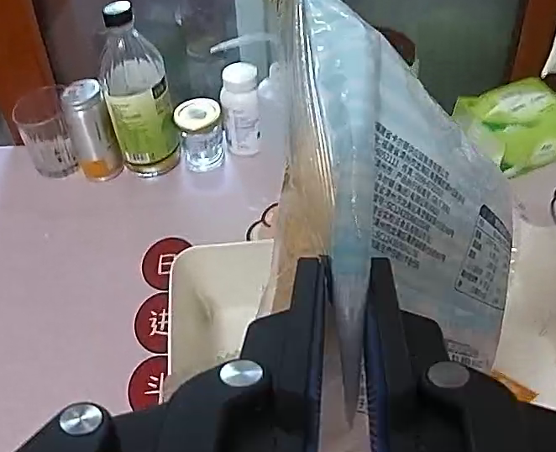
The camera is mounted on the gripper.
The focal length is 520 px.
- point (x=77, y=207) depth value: 0.563 metres.
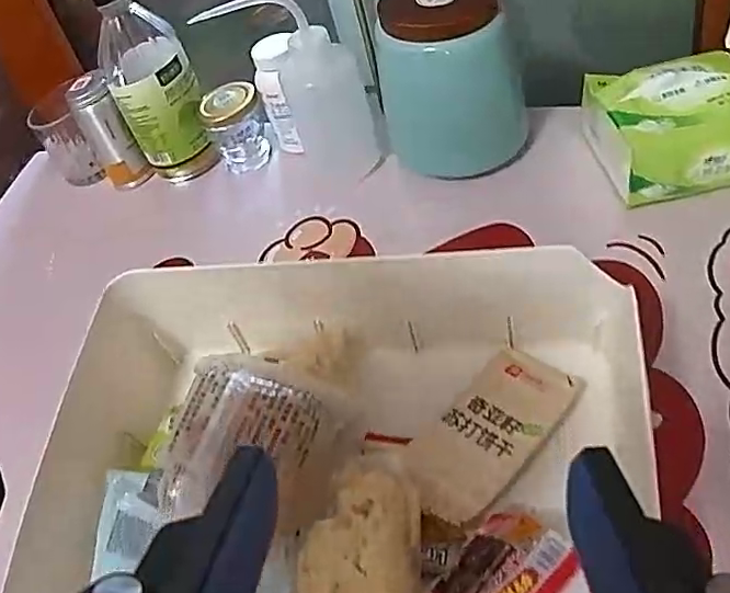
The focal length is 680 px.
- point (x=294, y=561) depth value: 0.317 metres.
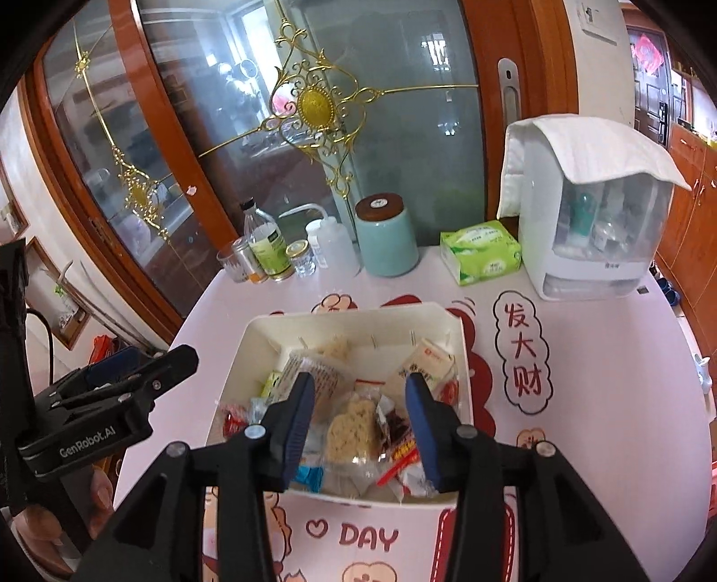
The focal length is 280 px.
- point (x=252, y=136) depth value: 0.448 metres.
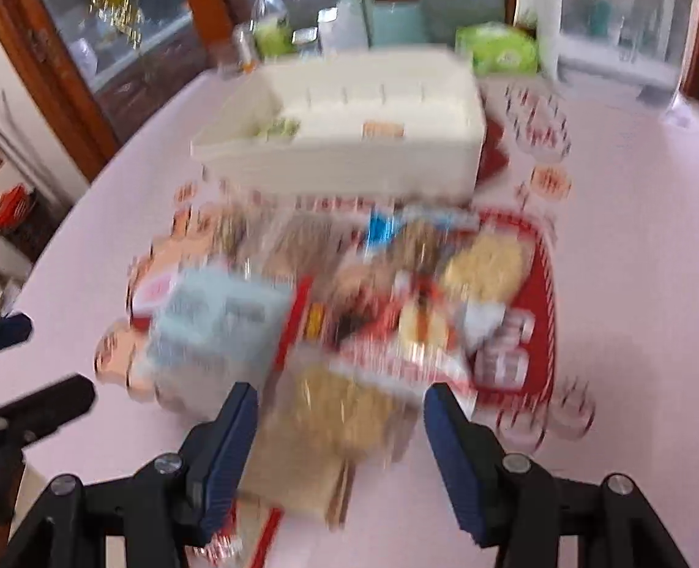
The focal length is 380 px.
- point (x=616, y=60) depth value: 0.383 metres.
